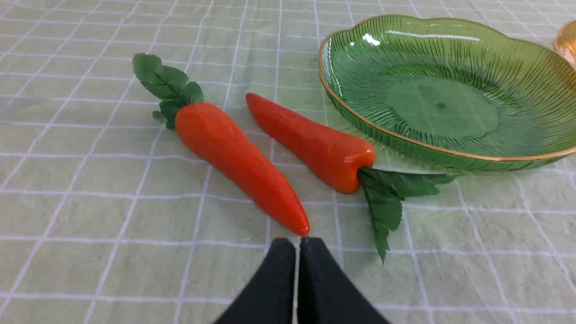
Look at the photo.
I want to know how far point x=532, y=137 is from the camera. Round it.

About 36 centimetres from the camera.

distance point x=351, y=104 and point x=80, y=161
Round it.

The distance is about 23 centimetres.

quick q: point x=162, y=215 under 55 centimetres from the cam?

yep

